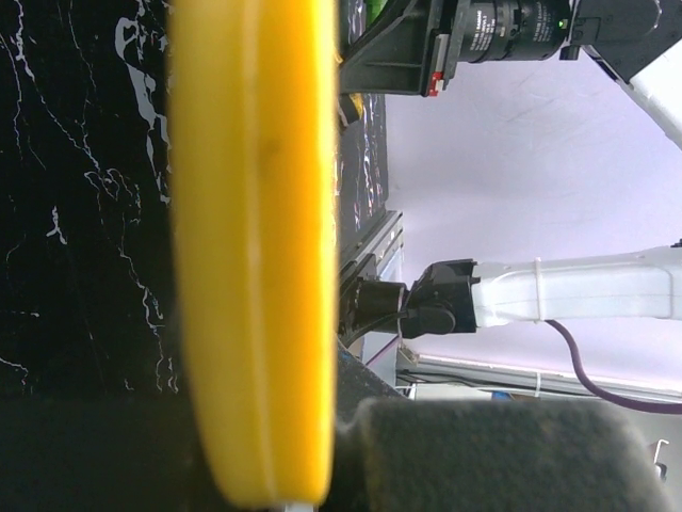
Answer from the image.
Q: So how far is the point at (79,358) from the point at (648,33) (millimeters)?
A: Around 445 mm.
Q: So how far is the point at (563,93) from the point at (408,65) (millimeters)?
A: Around 400 mm.
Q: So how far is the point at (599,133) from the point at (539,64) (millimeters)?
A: Around 131 mm.
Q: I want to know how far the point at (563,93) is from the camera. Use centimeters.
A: Depth: 68.3 cm.
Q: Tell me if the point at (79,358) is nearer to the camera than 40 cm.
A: yes
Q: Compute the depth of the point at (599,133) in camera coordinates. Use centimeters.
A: 68.9 cm, roughly.
